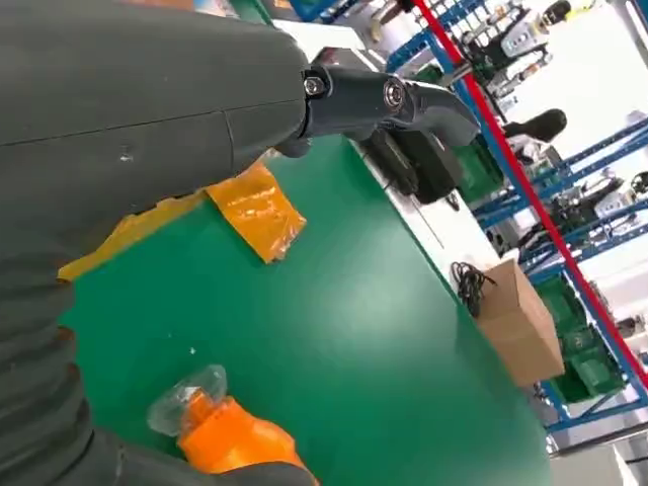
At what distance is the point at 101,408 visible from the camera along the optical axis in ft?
1.03

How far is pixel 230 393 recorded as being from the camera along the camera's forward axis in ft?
1.29

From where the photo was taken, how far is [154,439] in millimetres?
328

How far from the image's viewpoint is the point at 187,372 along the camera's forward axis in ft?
1.23
